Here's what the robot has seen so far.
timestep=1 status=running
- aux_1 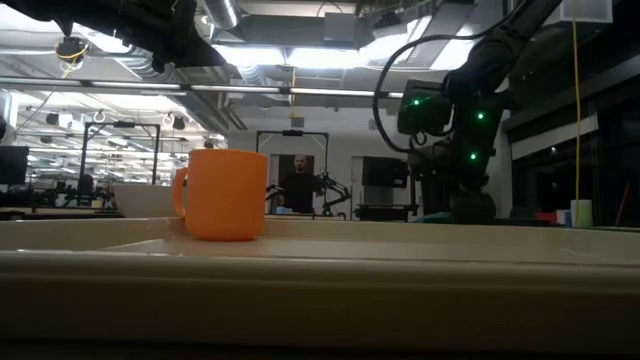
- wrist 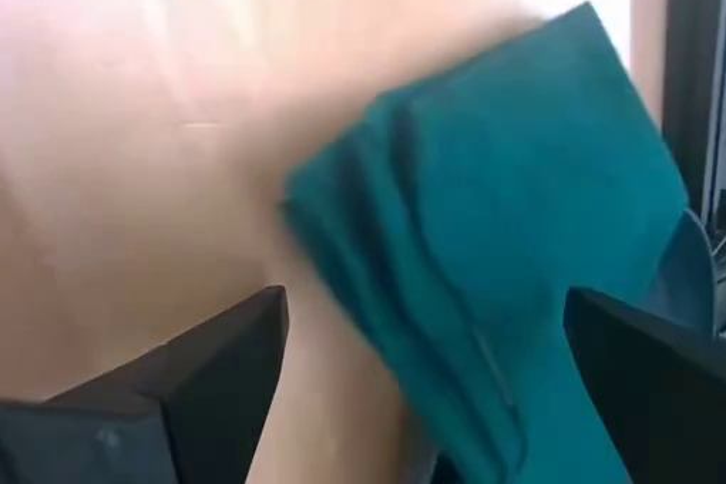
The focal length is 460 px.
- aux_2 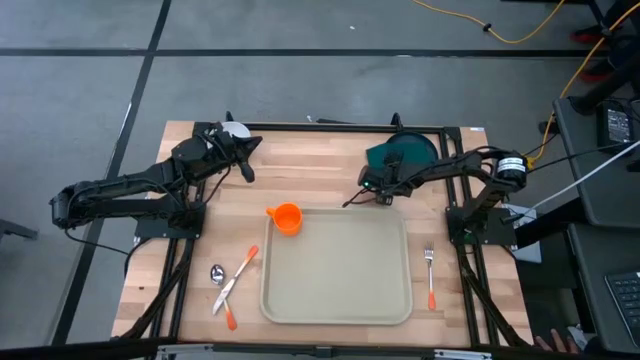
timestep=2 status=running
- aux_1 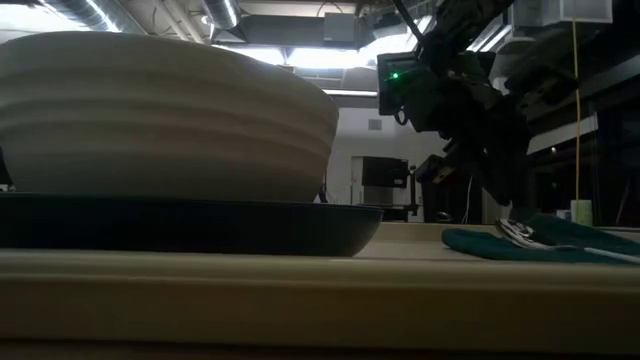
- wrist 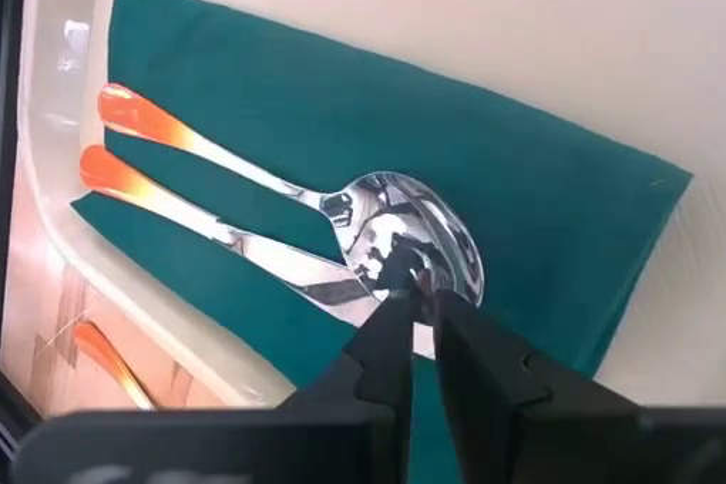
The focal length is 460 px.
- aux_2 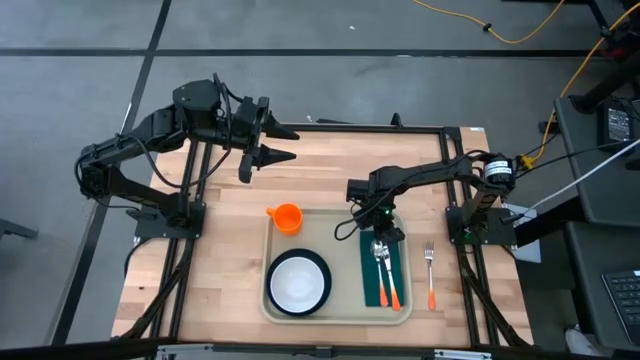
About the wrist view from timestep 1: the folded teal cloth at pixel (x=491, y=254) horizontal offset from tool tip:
2.3 centimetres right
